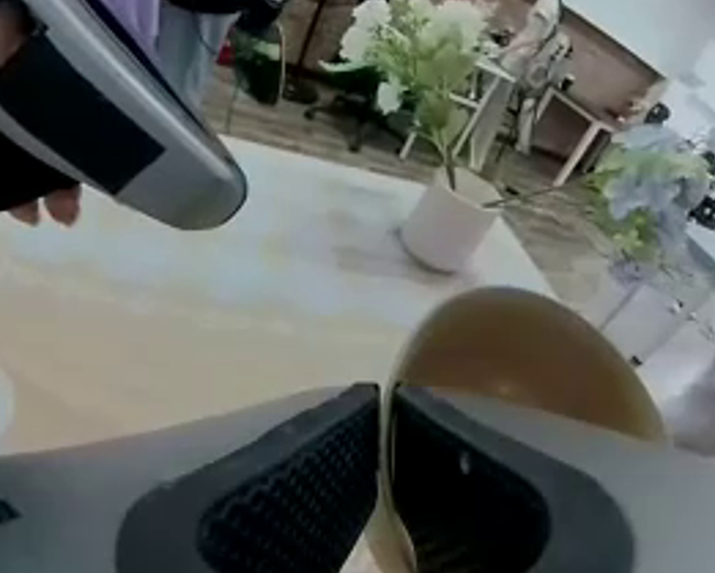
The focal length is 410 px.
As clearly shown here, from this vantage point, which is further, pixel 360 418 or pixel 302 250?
pixel 302 250

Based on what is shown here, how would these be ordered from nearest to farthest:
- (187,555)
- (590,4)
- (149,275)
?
(187,555) < (149,275) < (590,4)

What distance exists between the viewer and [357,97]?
255.9 centimetres

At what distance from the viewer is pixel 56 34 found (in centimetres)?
6.5

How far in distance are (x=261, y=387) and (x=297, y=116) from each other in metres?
2.38

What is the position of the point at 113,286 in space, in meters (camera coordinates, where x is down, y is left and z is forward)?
(0.006, 0.168, 0.271)

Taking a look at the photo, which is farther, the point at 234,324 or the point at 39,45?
the point at 234,324

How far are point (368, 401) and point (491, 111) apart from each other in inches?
103.26

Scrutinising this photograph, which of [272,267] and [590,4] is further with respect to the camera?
[590,4]

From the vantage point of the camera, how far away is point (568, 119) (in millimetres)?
3296

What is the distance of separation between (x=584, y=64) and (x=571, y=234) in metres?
1.69

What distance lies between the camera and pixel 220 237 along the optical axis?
1.143ft

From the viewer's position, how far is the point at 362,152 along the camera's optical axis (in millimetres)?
2327

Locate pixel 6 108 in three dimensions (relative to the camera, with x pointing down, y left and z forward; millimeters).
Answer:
(-34, 77, 70)

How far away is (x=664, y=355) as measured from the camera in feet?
6.41

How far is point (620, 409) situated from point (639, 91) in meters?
4.59

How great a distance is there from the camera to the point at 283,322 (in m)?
0.31

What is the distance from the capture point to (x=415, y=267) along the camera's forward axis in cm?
42.6

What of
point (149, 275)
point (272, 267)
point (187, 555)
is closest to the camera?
point (187, 555)

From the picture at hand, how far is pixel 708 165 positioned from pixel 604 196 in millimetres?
97

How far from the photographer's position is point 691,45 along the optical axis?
287.3 cm

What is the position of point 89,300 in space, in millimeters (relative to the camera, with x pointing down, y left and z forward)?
(16, 178, 257)

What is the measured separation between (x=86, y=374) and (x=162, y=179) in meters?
0.18
